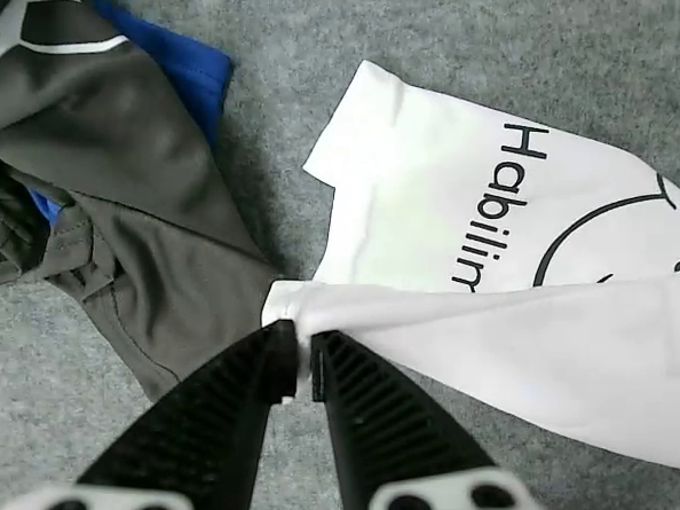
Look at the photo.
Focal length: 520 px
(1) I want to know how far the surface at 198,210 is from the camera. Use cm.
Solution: 21.9
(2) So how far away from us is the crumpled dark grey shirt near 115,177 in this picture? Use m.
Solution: 0.215
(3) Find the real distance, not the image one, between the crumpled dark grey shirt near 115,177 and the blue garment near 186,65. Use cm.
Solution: 6.6
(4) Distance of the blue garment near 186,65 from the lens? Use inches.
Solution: 9.5
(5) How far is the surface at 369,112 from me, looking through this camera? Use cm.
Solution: 23.8
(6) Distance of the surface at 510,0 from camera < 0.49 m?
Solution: Yep.
